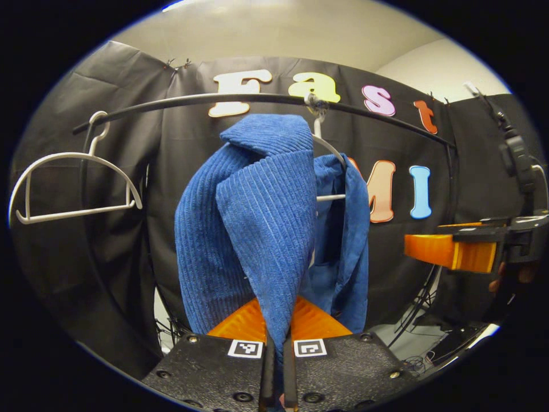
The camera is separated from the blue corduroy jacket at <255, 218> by 0.098 m.
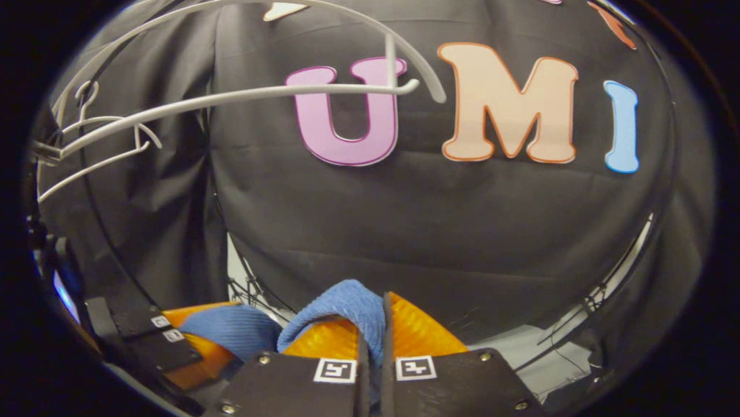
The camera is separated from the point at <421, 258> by 0.636 m.
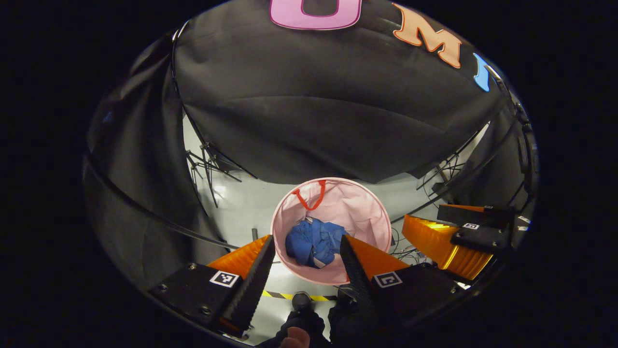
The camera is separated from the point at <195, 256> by 0.482 m.
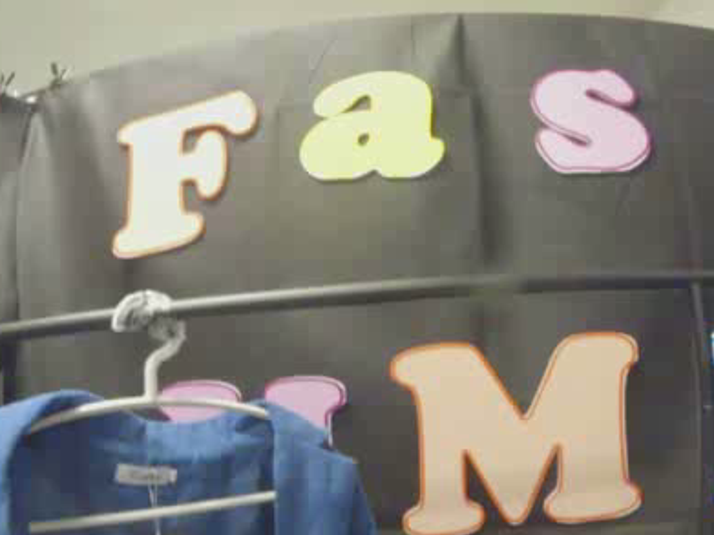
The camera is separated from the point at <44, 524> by 0.336 m.
